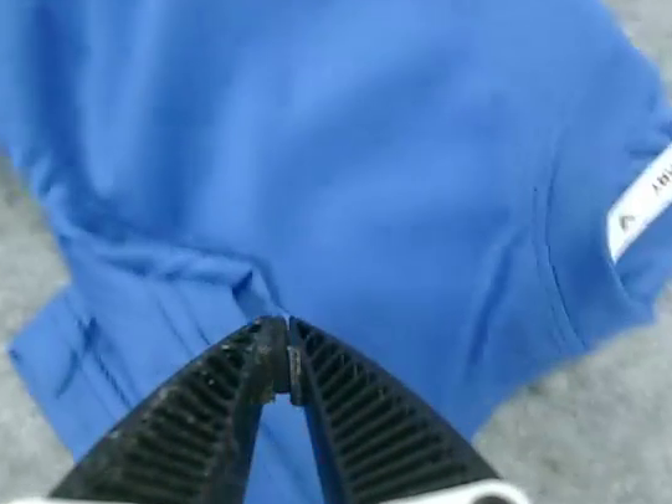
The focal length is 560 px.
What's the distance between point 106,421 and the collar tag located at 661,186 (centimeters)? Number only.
18.7

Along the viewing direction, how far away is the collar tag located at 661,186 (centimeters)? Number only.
18.5

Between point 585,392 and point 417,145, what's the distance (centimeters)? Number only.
11.0

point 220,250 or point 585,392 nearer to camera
point 220,250

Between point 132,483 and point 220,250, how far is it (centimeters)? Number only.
8.7

